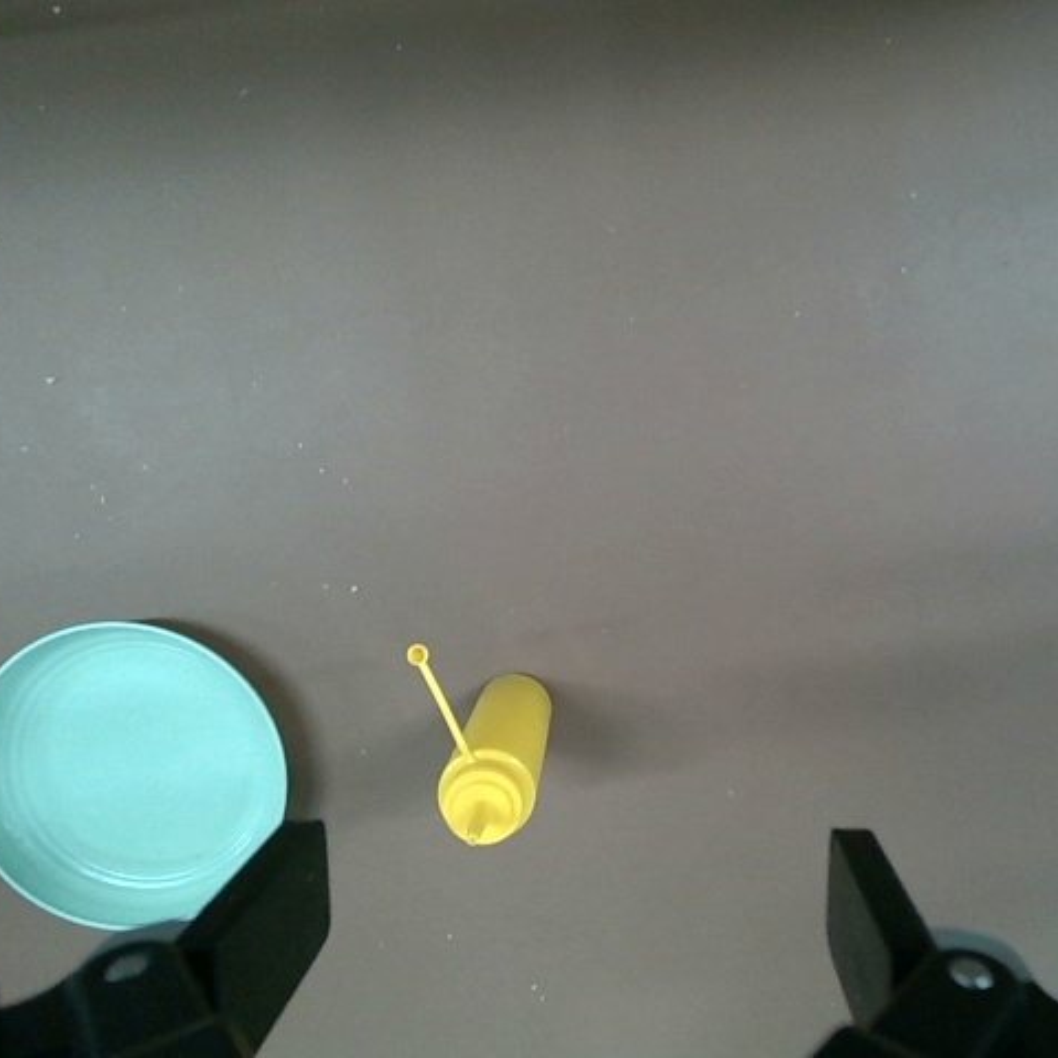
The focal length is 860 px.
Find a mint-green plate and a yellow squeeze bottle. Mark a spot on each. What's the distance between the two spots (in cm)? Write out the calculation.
Mint-green plate: pixel (124, 783), depth ≈ 54.5 cm
Yellow squeeze bottle: pixel (488, 792), depth ≈ 40.6 cm
Gap across the image ≈ 26.3 cm
Depth gap = 54.5 − 40.6 = 13.9 cm
Distance = √(gap across the image² + depth gap²) = √(26.3² + 13.9²) = 29.7 cm
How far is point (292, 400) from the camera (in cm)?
52.7
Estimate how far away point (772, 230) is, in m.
0.53
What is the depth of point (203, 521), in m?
0.53
